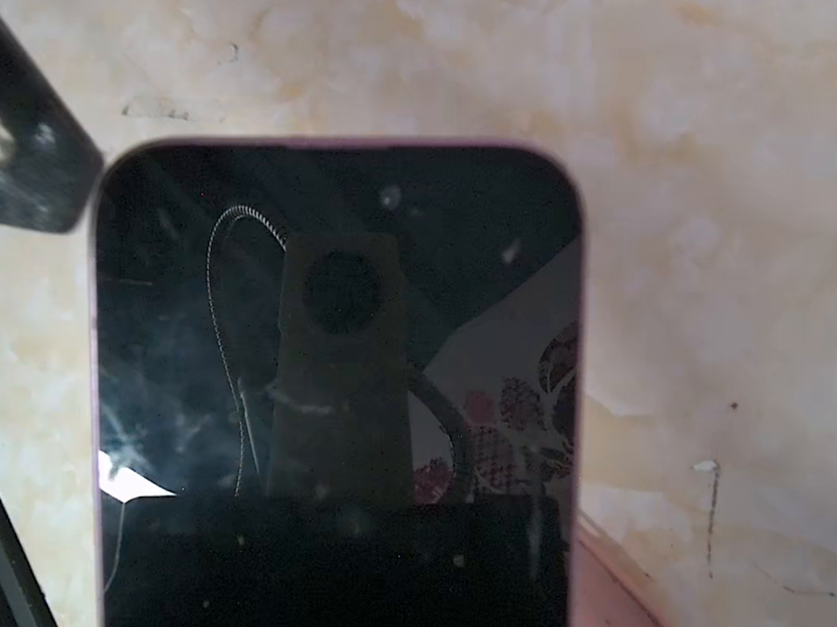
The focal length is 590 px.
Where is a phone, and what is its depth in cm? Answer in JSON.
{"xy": [336, 298], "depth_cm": 8.5}
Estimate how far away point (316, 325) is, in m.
0.085
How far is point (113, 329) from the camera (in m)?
0.086
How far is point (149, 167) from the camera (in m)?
0.084
